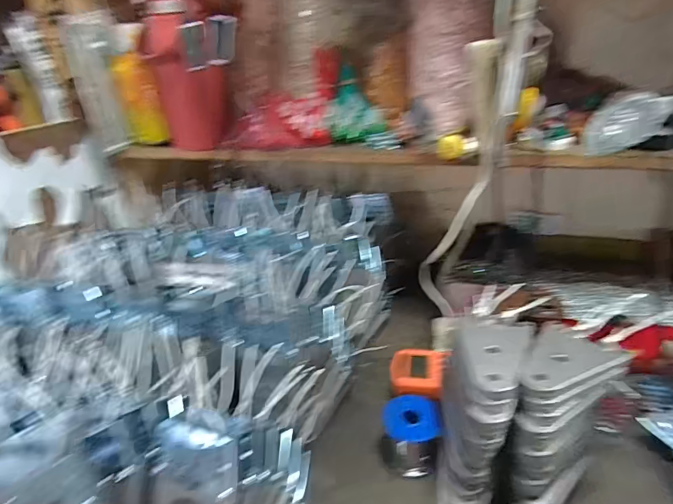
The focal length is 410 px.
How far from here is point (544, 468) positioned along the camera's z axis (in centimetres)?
34.9

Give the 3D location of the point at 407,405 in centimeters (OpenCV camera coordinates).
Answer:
(8.3, 17.8, 47.6)

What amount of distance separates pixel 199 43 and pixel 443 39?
1.033ft

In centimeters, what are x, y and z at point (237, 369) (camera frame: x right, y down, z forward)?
(-10.7, 12.7, 44.1)

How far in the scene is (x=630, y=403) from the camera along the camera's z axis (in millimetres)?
513

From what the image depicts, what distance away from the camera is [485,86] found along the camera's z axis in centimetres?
46.3

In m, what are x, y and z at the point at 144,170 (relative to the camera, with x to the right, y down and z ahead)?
(-0.325, -0.138, 0.693)

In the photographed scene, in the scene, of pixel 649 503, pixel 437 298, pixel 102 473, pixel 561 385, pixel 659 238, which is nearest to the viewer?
pixel 102 473

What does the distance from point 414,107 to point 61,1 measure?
20.46 inches

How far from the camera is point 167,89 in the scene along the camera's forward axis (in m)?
0.578

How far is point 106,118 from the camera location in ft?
2.011

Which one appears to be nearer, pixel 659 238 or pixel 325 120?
pixel 325 120

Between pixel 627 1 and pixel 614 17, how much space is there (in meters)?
0.023

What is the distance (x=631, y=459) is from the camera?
0.450 m

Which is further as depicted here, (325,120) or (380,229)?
(380,229)

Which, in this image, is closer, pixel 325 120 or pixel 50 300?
pixel 50 300

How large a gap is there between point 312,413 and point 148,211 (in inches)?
18.11

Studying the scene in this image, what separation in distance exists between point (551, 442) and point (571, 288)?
0.352 meters

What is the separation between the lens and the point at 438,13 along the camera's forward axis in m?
0.552

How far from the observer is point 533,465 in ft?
1.137

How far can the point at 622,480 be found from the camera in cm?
43.8

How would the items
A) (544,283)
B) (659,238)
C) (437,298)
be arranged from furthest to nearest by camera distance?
(659,238)
(544,283)
(437,298)
